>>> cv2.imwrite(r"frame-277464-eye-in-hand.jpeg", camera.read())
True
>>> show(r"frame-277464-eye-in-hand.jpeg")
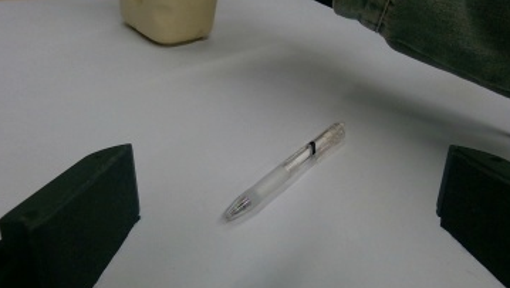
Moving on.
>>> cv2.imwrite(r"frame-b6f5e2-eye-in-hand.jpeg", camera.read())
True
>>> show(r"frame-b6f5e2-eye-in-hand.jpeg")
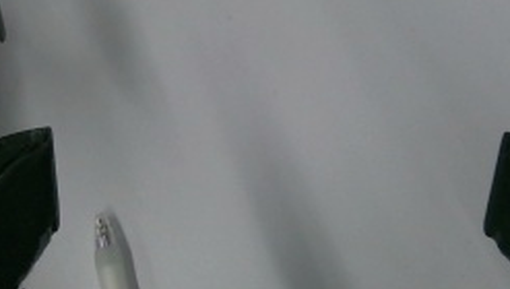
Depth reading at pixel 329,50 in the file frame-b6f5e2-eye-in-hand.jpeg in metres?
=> 0.227
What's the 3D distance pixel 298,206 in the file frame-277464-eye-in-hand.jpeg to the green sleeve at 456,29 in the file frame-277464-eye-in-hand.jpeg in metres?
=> 0.196
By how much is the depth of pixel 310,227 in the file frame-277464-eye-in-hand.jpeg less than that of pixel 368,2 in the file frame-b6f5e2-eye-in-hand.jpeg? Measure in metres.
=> 0.041
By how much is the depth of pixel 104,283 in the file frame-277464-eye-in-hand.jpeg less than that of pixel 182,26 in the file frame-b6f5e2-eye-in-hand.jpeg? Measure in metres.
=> 0.095
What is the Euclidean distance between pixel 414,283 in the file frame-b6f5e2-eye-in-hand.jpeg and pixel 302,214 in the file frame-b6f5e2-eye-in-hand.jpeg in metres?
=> 0.051
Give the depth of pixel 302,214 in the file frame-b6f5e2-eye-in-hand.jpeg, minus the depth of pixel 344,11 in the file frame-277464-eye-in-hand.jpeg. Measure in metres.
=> -0.085
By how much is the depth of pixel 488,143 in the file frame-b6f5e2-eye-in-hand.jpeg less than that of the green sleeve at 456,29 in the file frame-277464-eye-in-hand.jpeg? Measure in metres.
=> 0.040
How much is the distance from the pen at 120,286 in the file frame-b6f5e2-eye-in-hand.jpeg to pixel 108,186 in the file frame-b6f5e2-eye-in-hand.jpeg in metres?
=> 0.046
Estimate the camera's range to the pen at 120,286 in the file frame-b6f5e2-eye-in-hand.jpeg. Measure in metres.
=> 0.190
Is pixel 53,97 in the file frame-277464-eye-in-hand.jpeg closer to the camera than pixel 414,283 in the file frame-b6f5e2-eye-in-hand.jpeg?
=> no
